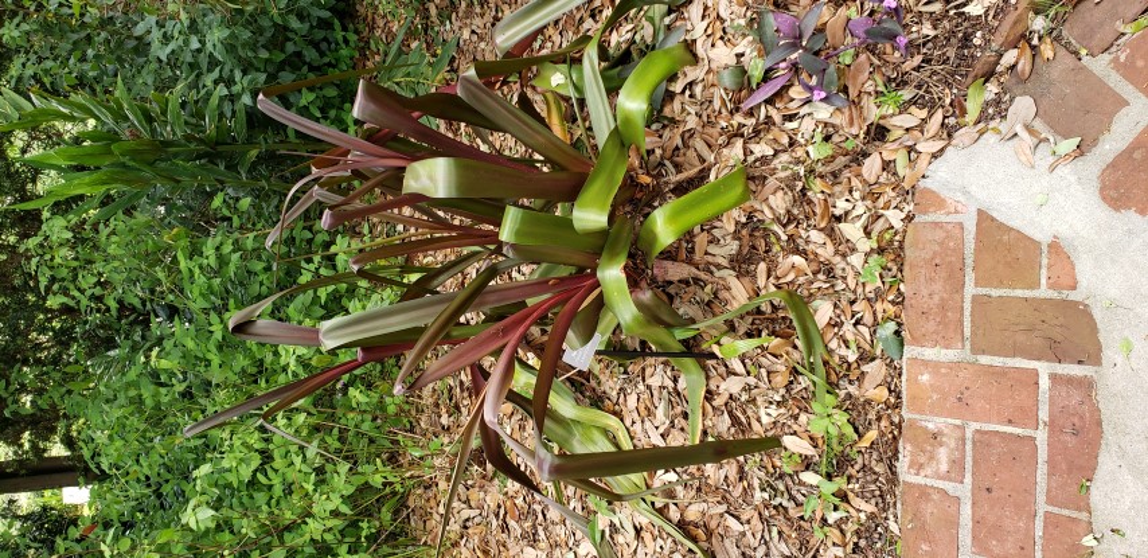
Measured end to end, the red brick @ (1072, 440) is approximately 0.7 ft.
